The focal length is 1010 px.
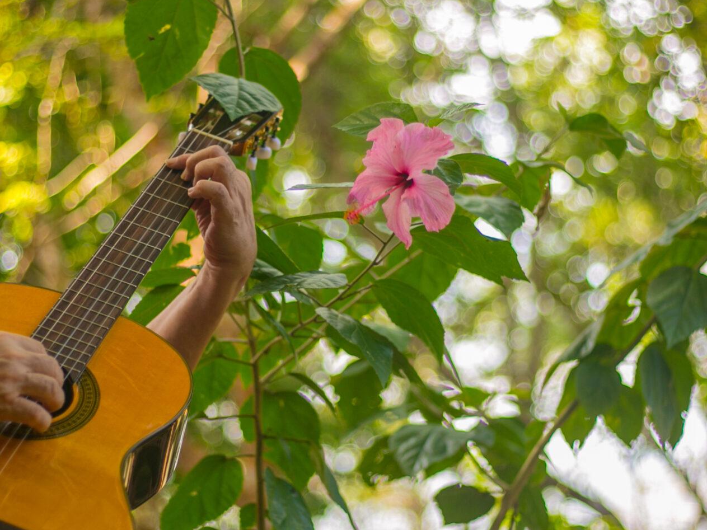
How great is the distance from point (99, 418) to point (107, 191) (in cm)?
289

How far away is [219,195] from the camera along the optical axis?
123 cm

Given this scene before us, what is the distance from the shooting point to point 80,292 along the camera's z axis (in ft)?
4.06

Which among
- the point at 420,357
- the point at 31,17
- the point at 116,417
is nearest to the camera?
the point at 116,417

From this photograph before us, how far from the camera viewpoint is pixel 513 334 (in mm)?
7708

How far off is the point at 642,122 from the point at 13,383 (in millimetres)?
3970

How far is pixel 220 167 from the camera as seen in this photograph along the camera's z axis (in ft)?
4.10

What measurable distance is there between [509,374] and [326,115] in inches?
98.3

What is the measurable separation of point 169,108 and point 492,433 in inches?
112

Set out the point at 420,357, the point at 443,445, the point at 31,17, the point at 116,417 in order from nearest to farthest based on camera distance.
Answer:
the point at 116,417 → the point at 443,445 → the point at 31,17 → the point at 420,357

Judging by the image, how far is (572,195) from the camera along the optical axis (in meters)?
6.18

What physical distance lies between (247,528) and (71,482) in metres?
0.62

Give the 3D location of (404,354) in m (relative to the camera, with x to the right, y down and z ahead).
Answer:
(0.08, 0.13, 1.50)

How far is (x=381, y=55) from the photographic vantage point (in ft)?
20.8

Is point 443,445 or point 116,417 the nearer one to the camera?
point 116,417

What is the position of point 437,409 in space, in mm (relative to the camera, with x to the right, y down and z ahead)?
(131, 226, 1585)

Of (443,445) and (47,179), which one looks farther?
(47,179)

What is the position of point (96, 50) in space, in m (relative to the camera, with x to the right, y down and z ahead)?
(-1.04, -0.87, 4.05)

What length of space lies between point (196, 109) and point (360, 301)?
1.29 feet

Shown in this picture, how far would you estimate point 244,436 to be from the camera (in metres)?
1.52

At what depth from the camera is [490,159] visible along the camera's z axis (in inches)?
53.5

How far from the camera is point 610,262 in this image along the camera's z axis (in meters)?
5.84
